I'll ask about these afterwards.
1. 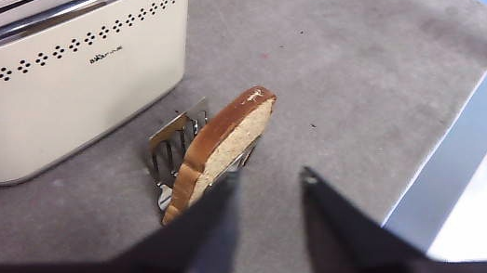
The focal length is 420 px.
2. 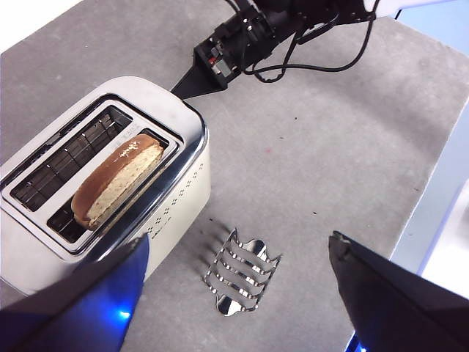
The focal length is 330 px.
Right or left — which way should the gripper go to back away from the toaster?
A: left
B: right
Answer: B
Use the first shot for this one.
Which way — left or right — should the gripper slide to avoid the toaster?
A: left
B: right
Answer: B
